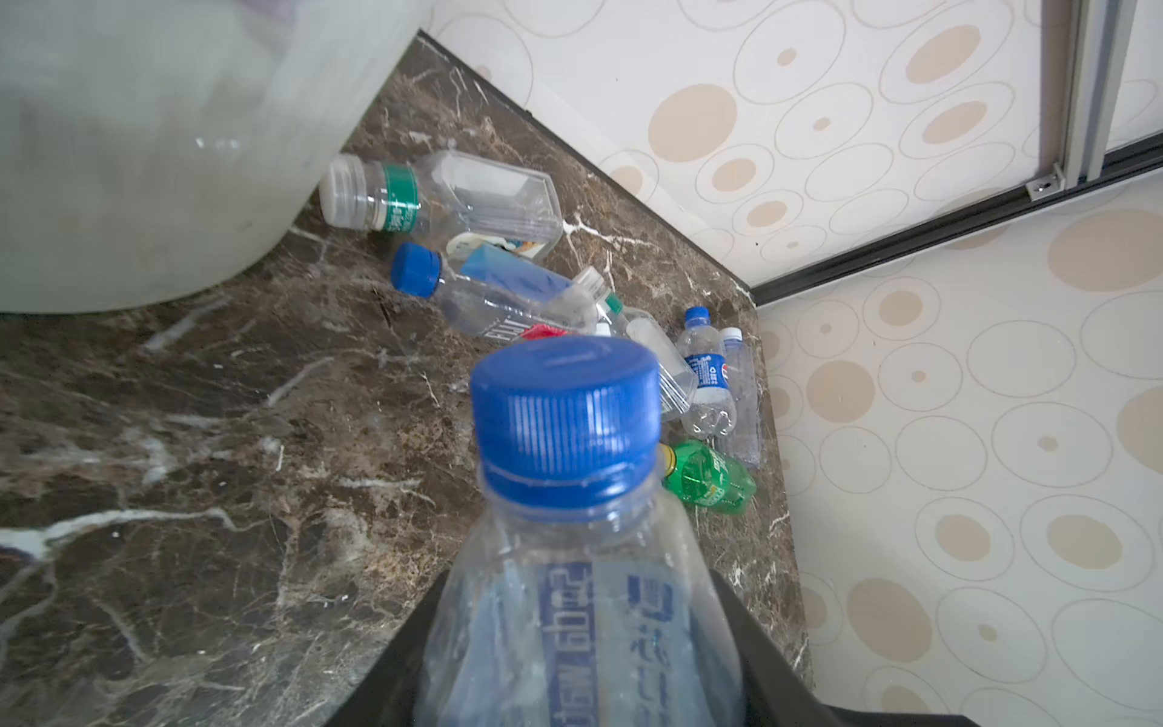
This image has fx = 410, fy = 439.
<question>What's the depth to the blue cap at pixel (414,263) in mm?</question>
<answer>257 mm</answer>
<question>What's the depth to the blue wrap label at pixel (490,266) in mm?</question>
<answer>290 mm</answer>
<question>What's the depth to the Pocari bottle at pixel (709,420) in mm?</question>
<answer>471 mm</answer>
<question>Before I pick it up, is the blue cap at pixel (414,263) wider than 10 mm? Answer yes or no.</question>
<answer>yes</answer>
